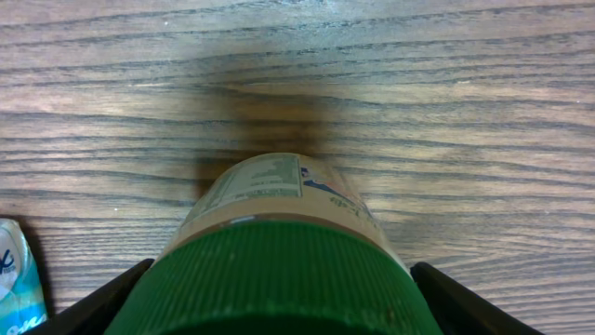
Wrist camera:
Q: State the lateral offset of the teal packet with respect to the gripper tips.
A: left by 10 cm
Q: If we only count the gripper's forward direction, how far is the teal packet from the fingertips?
A: about 1 cm
Q: What's the tool-frame vertical offset between the gripper's line and the teal packet?
A: down by 3 cm
